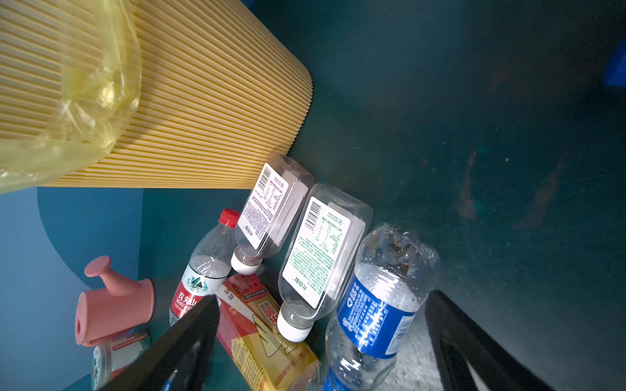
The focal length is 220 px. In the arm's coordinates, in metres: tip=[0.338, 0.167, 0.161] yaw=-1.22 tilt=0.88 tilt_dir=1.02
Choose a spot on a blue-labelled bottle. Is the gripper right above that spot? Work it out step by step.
Blue-labelled bottle: at (396, 266)
Going straight down, the gripper lands at: (384, 267)
Gap right in the picture ≈ 0.008 m
Gap up in the picture ≈ 0.000 m
Picture right, in the arm's axes = (cos(yaw), sin(yaw)) = (cos(-1.22), sin(-1.22)) = (0.344, -0.939)
Picture up, in the arm's axes = (-sin(yaw), cos(yaw)) = (0.939, 0.344)
Move = gap right × picture right + gap up × picture up = 0.008 × (0.344, -0.939) + 0.000 × (0.939, 0.344) = (0.003, -0.008) m
Goal = tip + move = (0.338, 0.167) + (0.003, -0.008) = (0.341, 0.159) m
Length of the move = √(0.003² + (-0.008)²) = 0.009 m
Lined up (within 0.02 m)? 0.009 < 0.02, so yes
